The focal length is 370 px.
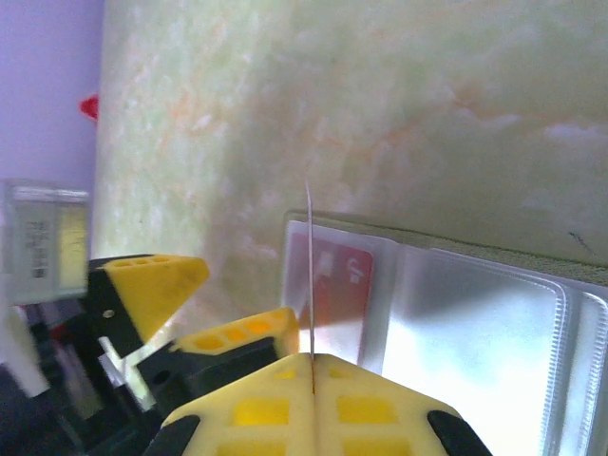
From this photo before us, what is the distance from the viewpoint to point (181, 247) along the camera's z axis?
298 mm

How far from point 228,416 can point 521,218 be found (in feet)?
0.346

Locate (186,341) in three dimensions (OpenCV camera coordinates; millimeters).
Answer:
(-46, 43, 142)

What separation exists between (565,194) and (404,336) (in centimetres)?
7.7

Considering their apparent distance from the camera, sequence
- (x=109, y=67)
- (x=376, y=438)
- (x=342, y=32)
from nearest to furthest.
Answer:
(x=376, y=438) < (x=342, y=32) < (x=109, y=67)

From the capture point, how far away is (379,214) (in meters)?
0.159

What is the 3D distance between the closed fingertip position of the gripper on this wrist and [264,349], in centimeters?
5.3

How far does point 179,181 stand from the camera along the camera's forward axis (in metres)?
0.304

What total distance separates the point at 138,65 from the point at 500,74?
36.9 cm

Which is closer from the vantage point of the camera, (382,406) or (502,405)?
(382,406)

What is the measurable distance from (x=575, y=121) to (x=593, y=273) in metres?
0.045

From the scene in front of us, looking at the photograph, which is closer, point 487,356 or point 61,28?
point 487,356

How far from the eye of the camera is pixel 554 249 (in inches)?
4.41

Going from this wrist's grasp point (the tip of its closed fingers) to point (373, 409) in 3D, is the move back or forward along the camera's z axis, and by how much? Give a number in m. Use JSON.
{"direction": "back", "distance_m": 0.022}

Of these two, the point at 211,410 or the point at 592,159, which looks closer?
the point at 211,410

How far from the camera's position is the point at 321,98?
0.185 meters

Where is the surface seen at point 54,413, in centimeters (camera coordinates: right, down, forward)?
(-9.3, 6.8, 13.5)

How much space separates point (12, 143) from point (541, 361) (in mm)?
638

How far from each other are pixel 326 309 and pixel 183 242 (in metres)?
0.161

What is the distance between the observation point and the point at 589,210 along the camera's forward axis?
0.106 meters

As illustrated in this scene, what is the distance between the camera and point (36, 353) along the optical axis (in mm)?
145

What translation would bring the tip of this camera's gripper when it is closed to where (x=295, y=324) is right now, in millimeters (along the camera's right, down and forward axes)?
(-7, 10, 87)

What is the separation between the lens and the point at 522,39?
119mm

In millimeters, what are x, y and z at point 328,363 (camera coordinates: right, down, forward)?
(5, 31, 84)

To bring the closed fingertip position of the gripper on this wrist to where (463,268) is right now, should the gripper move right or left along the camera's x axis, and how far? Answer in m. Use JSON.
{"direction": "right", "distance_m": 0.054}

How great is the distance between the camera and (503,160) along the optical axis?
0.404ft

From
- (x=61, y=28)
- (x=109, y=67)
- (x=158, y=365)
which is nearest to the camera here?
(x=158, y=365)
